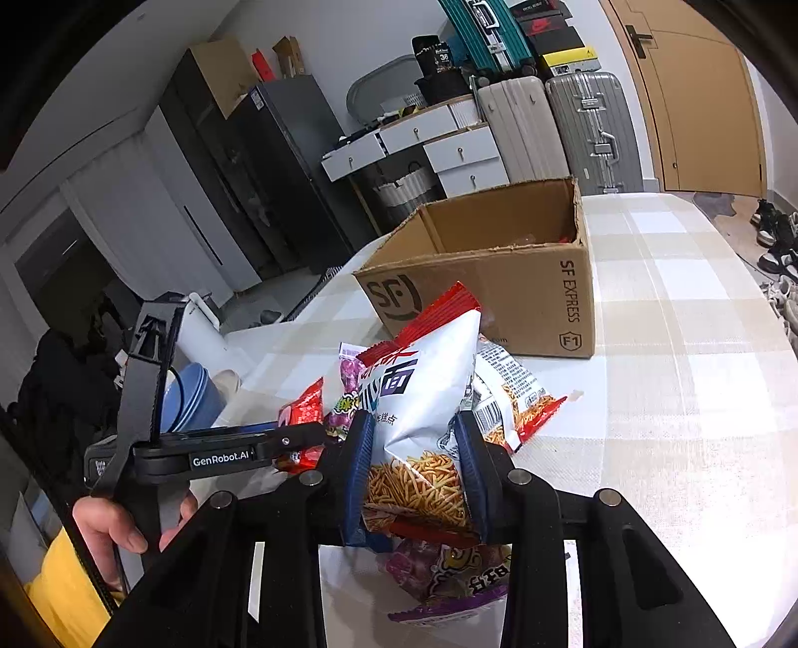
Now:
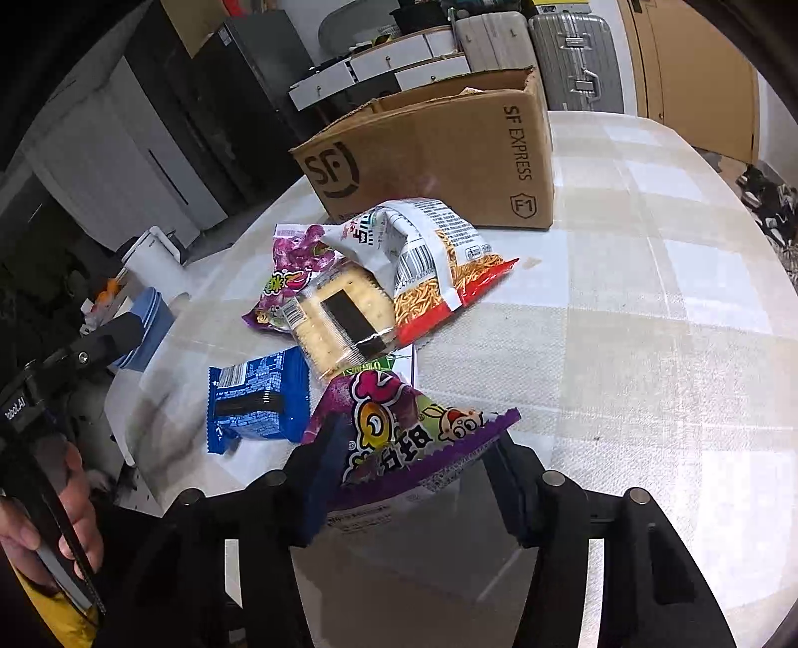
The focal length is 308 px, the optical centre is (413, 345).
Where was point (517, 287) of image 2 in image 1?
[564, 419]
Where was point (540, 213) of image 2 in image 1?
[584, 346]
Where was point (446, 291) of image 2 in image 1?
[509, 434]
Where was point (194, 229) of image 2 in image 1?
[228, 289]
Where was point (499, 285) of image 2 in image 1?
[550, 419]
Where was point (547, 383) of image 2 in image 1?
hidden
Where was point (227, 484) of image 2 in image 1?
hidden
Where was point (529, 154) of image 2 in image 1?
[579, 301]
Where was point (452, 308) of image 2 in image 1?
[513, 448]
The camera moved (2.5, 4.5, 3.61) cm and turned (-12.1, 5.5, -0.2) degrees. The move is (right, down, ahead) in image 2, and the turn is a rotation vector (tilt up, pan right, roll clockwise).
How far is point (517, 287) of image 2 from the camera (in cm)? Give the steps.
Same point in image 1: (564, 419)
Lens distortion: too large to triangulate
Estimated depth ≈ 17.4 cm
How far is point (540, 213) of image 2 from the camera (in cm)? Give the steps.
Same point in image 1: (584, 346)
Lens distortion: too large to triangulate
Estimated depth ≈ 18.3 cm
